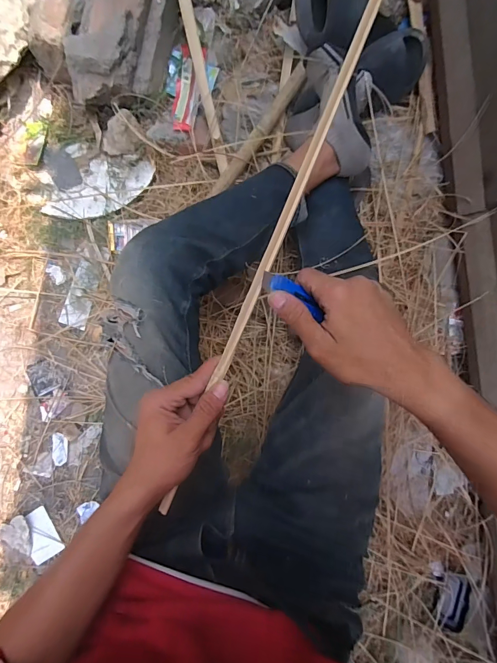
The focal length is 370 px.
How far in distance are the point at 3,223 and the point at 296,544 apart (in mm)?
886

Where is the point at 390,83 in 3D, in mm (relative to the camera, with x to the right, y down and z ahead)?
(293, -516, 838)

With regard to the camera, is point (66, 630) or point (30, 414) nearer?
point (66, 630)

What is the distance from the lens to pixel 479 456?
0.30 metres

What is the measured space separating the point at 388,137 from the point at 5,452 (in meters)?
1.10

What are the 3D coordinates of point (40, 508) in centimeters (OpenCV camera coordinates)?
(-45.5, 38.8, 73.5)

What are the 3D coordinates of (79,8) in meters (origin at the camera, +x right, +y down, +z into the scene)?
(-0.336, -0.626, 0.738)

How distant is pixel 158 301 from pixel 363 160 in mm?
516

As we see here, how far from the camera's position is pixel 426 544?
29.18 inches

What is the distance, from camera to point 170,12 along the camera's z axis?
30.57 inches

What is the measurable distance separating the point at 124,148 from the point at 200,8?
331 mm

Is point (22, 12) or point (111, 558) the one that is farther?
point (22, 12)

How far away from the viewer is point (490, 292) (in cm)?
73.6

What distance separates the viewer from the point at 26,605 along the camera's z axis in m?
0.31

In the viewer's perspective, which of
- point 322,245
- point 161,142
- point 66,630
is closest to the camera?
point 66,630

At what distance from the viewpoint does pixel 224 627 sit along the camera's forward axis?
1.146 feet

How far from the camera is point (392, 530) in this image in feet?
2.40

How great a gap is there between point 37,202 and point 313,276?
29.77 inches

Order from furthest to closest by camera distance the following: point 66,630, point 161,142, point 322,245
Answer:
point 161,142, point 322,245, point 66,630

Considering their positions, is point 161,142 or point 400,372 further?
point 161,142

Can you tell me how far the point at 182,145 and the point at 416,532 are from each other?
0.93 m

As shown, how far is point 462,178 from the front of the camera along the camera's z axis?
783 millimetres

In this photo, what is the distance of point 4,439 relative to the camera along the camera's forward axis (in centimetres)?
76.0
